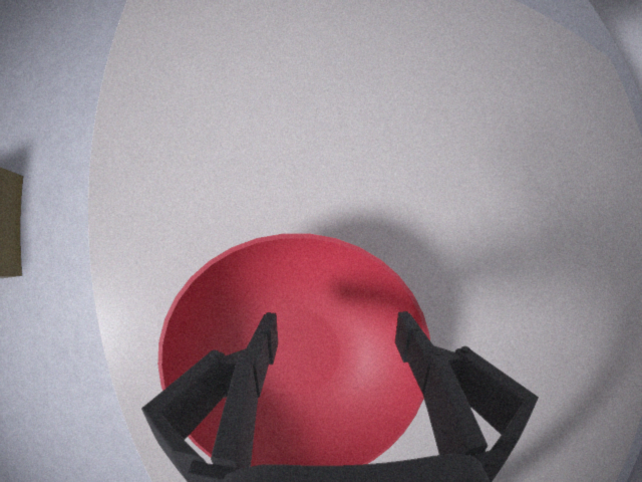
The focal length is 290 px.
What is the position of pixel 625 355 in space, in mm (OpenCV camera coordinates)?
(614, 232, 310)

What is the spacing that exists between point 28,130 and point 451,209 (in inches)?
65.87

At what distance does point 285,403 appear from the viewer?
217 millimetres

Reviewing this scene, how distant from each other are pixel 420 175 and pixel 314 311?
6.17 inches

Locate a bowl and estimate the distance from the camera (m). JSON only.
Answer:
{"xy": [322, 350], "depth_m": 0.227}

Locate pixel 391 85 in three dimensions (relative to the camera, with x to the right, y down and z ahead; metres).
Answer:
(0.072, -0.158, 0.258)

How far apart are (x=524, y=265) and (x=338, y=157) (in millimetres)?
237

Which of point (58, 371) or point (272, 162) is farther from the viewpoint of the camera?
point (58, 371)

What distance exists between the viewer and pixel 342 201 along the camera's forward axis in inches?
9.51

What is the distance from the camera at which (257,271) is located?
20.3cm

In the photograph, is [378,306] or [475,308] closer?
[378,306]

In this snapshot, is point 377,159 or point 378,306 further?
point 377,159

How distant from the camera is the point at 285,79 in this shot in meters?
0.242

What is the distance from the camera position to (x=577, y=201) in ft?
0.963

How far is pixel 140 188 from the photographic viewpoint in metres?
0.217

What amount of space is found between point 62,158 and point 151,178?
1.130 m

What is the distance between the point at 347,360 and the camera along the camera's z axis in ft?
0.747

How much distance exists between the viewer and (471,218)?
0.260 meters
